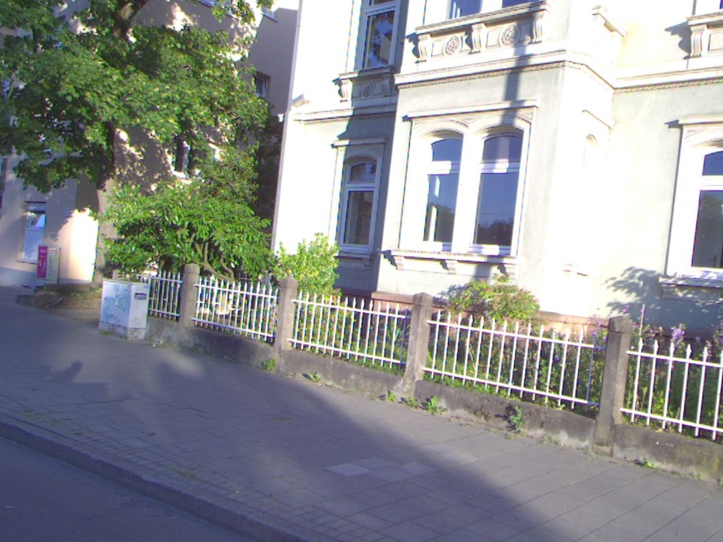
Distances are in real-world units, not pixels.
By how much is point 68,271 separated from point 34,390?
14.1 m

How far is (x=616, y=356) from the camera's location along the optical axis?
20.4ft

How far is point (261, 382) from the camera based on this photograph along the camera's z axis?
9.19 metres

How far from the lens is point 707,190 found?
9.45m

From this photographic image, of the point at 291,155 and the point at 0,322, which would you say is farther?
the point at 291,155

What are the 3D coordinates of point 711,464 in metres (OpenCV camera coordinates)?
(3.11, 1.66, 5.47)

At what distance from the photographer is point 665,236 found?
9.63m

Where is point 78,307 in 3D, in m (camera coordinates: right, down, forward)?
(-6.62, 0.87, 17.04)

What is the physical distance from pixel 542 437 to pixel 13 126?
44.1ft

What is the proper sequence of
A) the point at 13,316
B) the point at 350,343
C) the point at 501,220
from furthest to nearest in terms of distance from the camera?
the point at 501,220
the point at 13,316
the point at 350,343

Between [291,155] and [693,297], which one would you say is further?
[291,155]

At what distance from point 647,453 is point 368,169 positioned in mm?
12599

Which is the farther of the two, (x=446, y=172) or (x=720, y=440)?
(x=446, y=172)

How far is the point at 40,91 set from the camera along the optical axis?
13675 millimetres

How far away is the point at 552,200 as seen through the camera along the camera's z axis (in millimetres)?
9716

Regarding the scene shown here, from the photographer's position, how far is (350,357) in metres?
9.27

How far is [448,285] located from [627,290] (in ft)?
9.52

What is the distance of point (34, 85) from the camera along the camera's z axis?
13659mm

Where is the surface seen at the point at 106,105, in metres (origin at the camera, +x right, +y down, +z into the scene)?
(-4.82, -3.06, 14.01)

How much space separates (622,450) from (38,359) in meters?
7.83

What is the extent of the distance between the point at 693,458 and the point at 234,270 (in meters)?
9.06

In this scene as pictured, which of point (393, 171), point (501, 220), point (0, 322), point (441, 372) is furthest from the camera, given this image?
point (501, 220)

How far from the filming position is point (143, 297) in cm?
1266
